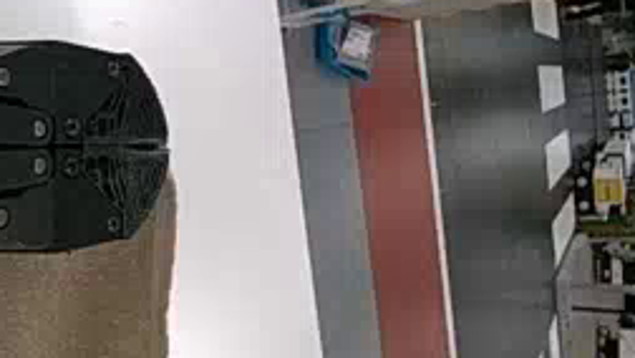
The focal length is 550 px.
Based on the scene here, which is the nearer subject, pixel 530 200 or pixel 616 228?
pixel 530 200

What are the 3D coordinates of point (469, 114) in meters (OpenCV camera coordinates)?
(1.103, -0.465, 3.862)

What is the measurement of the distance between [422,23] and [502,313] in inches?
97.87

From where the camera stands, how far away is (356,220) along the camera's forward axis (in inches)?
92.87

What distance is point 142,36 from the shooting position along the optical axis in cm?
42.1

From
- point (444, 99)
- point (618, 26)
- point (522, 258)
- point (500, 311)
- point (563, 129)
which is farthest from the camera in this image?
point (618, 26)

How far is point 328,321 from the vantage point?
6.987 feet

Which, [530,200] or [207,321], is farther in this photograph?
[530,200]

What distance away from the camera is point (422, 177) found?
3024 millimetres

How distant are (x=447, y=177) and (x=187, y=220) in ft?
10.05

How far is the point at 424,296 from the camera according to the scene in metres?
2.97

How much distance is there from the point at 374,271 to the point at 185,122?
83.03 inches

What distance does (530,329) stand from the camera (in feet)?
16.77

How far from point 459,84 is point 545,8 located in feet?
13.47

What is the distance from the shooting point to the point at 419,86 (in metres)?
3.03

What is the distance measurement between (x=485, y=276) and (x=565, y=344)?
3.09 meters

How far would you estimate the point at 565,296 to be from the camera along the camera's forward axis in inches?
249.65

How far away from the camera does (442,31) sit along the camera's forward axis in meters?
3.40

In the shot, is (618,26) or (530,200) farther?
(618,26)

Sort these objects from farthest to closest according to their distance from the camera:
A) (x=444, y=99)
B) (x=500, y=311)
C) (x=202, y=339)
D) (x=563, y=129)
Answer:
(x=563, y=129), (x=500, y=311), (x=444, y=99), (x=202, y=339)

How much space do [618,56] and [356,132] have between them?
9.62 metres

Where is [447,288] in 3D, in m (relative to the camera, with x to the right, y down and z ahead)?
(0.783, 0.655, 3.274)

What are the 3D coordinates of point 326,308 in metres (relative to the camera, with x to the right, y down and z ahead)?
(0.038, 0.494, 2.122)
